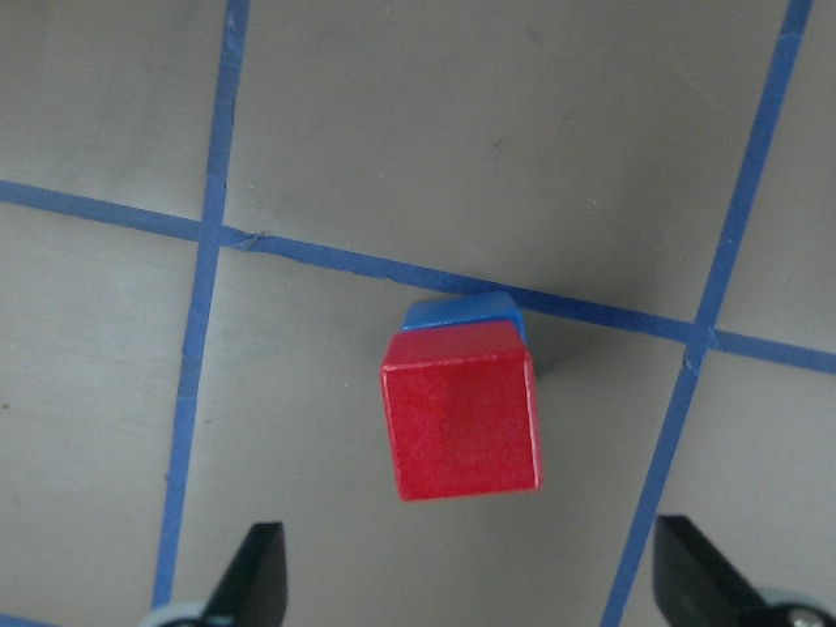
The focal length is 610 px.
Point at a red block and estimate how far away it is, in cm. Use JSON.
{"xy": [457, 384], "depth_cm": 19.8}
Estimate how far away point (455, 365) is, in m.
0.196
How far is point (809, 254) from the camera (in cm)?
27.8
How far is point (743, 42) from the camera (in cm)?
26.1
